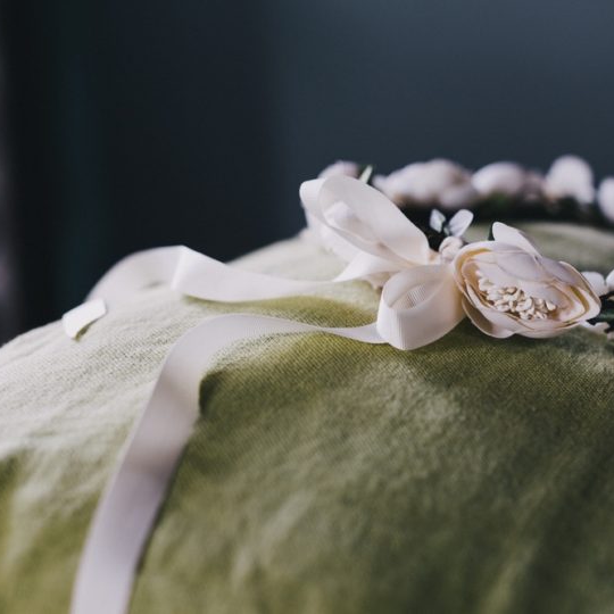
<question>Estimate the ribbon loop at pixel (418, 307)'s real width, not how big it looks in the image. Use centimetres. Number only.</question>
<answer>2.7</answer>
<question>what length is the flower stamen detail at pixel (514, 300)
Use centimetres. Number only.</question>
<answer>2.2</answer>
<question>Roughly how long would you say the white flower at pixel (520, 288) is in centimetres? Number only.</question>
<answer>4.3</answer>
